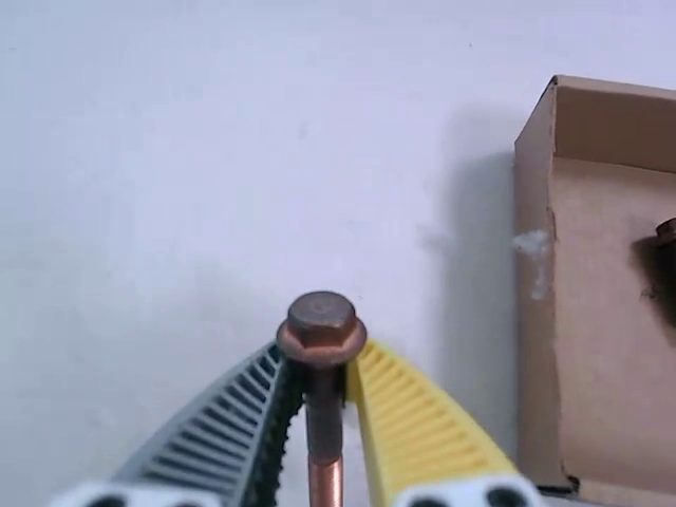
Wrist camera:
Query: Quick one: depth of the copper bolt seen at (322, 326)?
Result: ~112 millimeters
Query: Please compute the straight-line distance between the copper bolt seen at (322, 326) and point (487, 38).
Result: ~256 millimeters
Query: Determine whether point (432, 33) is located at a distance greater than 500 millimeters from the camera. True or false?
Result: false
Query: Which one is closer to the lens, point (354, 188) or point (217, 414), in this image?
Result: point (217, 414)
